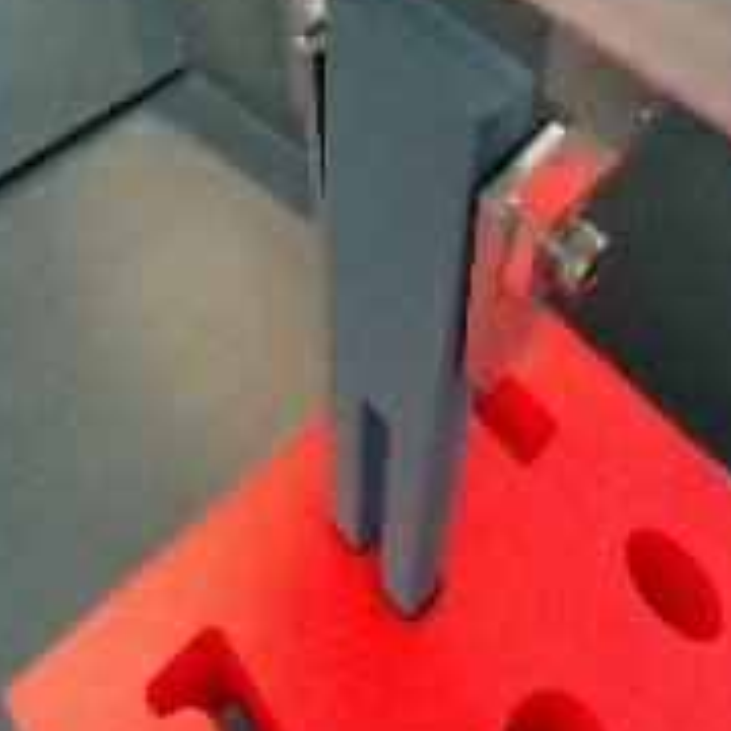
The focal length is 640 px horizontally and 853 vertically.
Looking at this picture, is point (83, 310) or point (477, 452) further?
point (83, 310)

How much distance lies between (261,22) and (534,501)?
29.0 centimetres

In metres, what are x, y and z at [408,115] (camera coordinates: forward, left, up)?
(0.115, -0.008, 0.034)

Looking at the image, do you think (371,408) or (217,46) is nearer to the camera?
(371,408)

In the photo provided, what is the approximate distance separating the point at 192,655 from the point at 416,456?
0.095m

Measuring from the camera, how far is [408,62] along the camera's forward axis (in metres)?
0.110

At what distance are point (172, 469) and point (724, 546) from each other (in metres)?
0.228

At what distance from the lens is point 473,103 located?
0.344 ft

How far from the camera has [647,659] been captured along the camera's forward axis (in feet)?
0.664

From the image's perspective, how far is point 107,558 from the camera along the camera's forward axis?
0.865 feet

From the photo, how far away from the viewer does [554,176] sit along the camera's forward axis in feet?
0.347

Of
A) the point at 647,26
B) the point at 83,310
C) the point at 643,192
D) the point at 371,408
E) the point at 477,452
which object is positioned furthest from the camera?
the point at 83,310

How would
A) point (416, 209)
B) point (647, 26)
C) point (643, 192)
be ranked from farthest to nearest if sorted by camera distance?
point (643, 192) → point (416, 209) → point (647, 26)

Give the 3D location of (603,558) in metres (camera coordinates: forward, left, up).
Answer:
(0.221, -0.085, -0.052)

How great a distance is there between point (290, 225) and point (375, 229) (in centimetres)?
24.6

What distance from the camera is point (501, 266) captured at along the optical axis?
113 millimetres

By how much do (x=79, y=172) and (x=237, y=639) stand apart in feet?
0.898

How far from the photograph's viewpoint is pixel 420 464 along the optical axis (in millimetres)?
159

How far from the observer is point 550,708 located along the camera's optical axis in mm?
202

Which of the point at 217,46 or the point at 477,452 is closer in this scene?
the point at 477,452

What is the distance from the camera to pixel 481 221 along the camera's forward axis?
113 millimetres

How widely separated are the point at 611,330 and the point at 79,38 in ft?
1.136

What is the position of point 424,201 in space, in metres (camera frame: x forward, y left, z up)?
(0.121, -0.011, 0.023)
